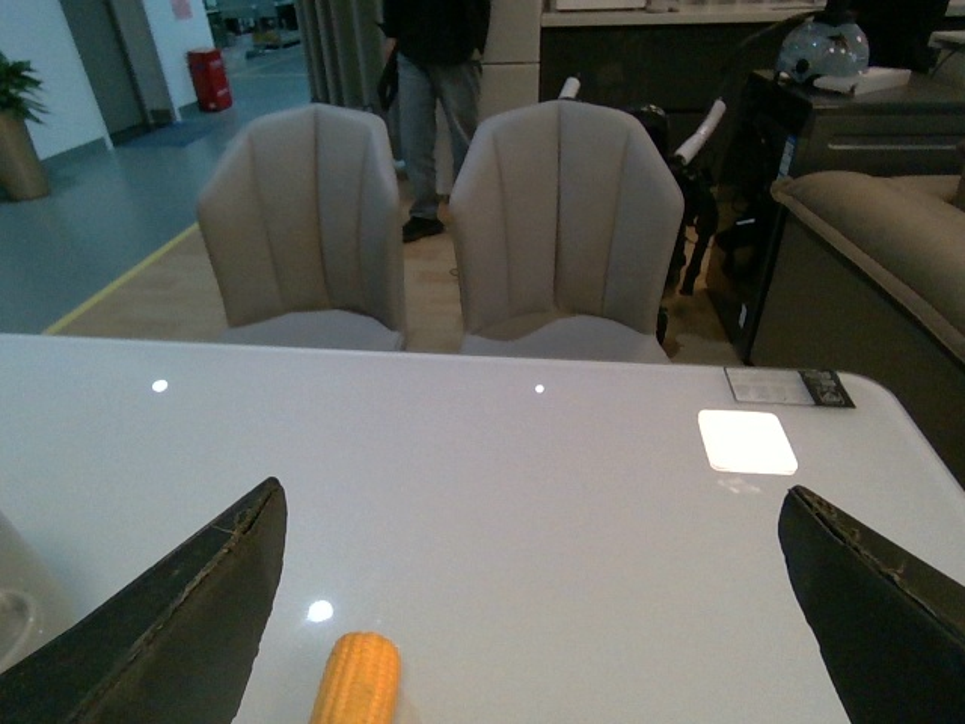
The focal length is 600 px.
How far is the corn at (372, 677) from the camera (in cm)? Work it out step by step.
Actual size ≈ 4.9 cm
Opposite edges: (323, 677), (400, 677)
Size in the image = 400 - 323 = 77 px
Distance = focal length · actual size / size in the image = 600 · 4.9 / 77 = 38.2 cm
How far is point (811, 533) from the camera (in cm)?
9.1
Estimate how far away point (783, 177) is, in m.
1.670
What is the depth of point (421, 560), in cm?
52.3
